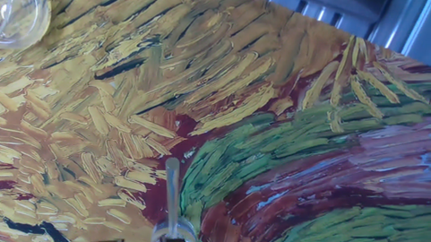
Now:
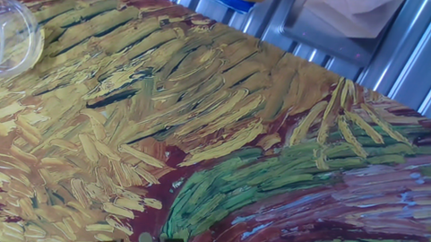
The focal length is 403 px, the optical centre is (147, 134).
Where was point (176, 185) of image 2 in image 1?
[187, 156]
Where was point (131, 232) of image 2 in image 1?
[143, 206]
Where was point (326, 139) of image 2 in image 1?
[339, 100]
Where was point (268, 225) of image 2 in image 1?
[284, 194]
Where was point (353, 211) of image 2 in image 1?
[372, 175]
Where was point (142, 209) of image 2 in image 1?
[153, 181]
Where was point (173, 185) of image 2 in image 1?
[185, 155]
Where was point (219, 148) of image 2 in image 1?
[231, 115]
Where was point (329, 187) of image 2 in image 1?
[345, 151]
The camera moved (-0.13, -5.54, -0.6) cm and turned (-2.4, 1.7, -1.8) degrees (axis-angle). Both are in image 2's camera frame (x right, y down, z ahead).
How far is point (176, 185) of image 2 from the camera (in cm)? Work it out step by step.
Same point in image 1: (187, 156)
Lens distortion: small
Without the rotation = (187, 156) rotated by (2.4, -1.7, 1.8) degrees = (174, 140)
Shift in y = 140 - 185 = -45 px
Pixels from centre = 140 - 134 = 6 px
Depth = (focal length * move down - pixels from centre * move ahead) / shift = (403 * (-5.54) - 6 * (-0.6)) / (-45) = (-2232.62 - (-3.6)) / (-45) = -2229.02 / (-45) = 49.5 cm
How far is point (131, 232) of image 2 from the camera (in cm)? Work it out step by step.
Same point in image 1: (143, 206)
Lens distortion: small
Without the rotation = (143, 206) rotated by (2.4, -1.7, 1.8) degrees = (129, 188)
Shift in y = 188 - 232 = -44 px
Pixels from centre = 188 - 134 = 54 px
Depth = (focal length * move down - pixels from centre * move ahead) / shift = (403 * (-5.54) - 54 * (-0.6)) / (-44) = (-2232.62 - (-32.4)) / (-44) = -2200.22 / (-44) = 50.0 cm
